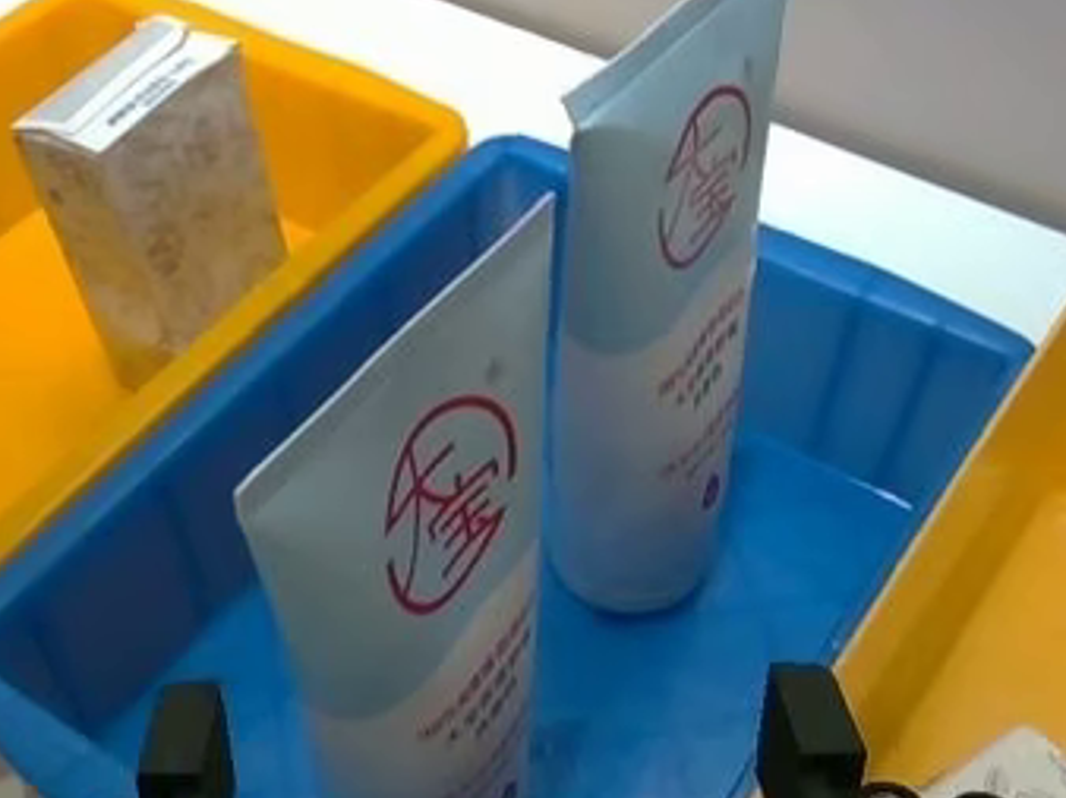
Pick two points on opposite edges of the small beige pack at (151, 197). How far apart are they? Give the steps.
Actual span ≈ 6.5 cm
Edge pixels: (56, 240), (261, 149)
Span in pixels = √((261 - 56)² + (240 - 149)²) = 224 px
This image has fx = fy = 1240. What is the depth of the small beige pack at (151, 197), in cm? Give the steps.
Depth = focal length × actual span / span in pixels = 1240 × 6.5 / 224 = 36.0 cm
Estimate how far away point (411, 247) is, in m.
0.347
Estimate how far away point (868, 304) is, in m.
0.336
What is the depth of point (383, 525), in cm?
18.4
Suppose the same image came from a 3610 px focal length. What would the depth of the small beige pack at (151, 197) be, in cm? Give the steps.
Depth = focal length × actual span / span in pixels = 3610 × 6.5 / 224 = 104.8 cm
